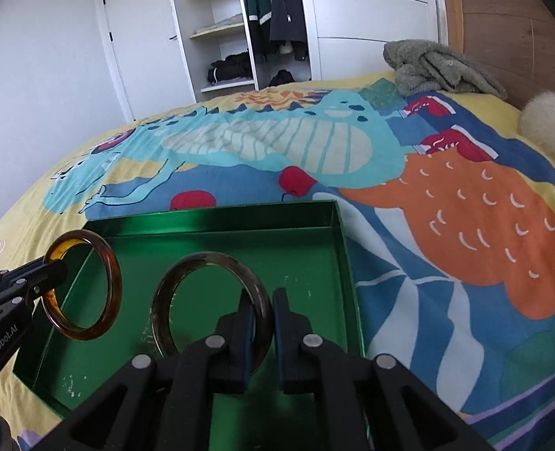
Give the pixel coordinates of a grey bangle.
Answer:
(208, 299)

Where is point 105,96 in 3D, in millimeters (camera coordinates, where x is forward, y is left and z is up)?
(1590, 1606, 1249)

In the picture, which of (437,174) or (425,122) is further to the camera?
(425,122)

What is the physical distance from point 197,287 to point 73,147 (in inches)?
83.81

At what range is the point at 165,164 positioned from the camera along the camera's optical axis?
14.99 inches

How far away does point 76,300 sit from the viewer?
0.610ft

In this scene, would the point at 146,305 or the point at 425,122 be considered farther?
the point at 425,122

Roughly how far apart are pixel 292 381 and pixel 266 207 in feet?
0.556

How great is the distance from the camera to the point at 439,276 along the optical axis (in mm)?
155

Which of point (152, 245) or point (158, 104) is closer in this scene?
point (152, 245)

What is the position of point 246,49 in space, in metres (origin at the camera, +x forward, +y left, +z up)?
(1.397, 0.205, 1.279)

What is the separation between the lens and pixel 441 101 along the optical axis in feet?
1.163

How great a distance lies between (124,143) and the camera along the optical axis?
0.567m

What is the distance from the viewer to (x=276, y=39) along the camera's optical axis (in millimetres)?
984

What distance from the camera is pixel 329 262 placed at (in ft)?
0.661

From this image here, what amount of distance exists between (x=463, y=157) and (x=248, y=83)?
134.3 cm

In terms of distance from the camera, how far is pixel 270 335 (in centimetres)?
10.3

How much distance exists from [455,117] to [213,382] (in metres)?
0.477
